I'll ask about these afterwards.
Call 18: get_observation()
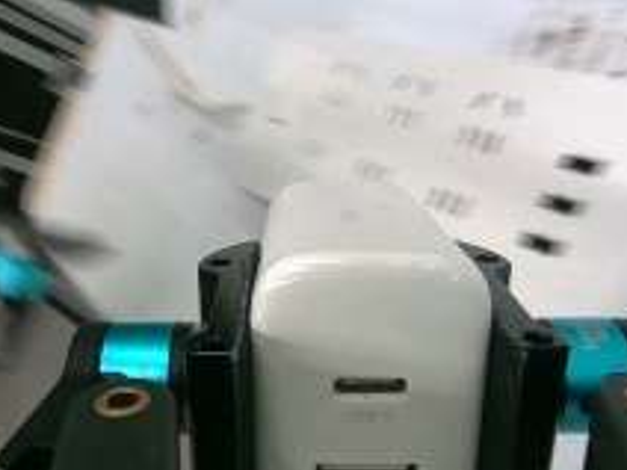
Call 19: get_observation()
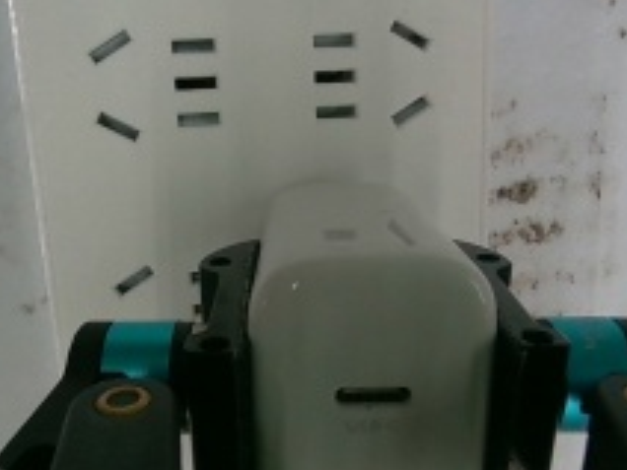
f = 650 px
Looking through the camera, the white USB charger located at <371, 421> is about 7.6 cm away.
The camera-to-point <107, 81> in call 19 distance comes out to 11.2 cm.
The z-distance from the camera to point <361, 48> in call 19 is 12.0 cm.
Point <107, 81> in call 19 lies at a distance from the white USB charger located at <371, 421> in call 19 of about 7.5 cm.
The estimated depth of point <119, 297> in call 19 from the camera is 12.0 cm.
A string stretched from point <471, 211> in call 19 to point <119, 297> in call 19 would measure 7.1 cm.
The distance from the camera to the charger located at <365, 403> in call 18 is 8.3 cm.
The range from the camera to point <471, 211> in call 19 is 13.0 cm.
